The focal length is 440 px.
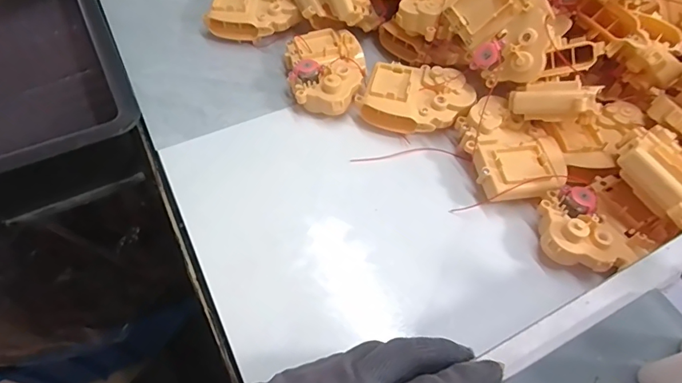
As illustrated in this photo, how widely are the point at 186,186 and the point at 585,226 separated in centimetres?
31.1

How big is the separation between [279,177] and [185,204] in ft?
0.262

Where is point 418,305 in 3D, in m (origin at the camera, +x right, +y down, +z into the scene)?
(0.056, 0.083, 0.324)

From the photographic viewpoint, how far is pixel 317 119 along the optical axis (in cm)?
41.8

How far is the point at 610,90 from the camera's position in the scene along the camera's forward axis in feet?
1.360

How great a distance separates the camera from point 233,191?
1.219 feet

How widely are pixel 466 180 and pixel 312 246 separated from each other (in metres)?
0.149

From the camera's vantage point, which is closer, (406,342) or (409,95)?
(406,342)

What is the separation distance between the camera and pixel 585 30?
394 mm

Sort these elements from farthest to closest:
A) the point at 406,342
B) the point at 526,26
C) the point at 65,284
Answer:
the point at 65,284
the point at 526,26
the point at 406,342

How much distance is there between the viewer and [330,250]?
1.142 feet

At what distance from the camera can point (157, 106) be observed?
0.414 m

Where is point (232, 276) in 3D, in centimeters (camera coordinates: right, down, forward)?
(-8.0, 6.3, 32.9)

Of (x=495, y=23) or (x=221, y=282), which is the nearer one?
(x=221, y=282)

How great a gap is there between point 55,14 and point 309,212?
465 millimetres

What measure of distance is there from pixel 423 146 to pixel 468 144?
0.147 ft

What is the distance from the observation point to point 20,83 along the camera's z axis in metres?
0.507

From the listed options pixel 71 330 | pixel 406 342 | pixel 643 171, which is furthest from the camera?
pixel 71 330

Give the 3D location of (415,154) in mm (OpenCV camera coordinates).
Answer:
(67, -33, 401)

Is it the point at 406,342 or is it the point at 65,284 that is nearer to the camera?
the point at 406,342

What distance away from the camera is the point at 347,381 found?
0.217 meters

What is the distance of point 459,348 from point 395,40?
12.92 inches

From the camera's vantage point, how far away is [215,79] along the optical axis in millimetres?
436
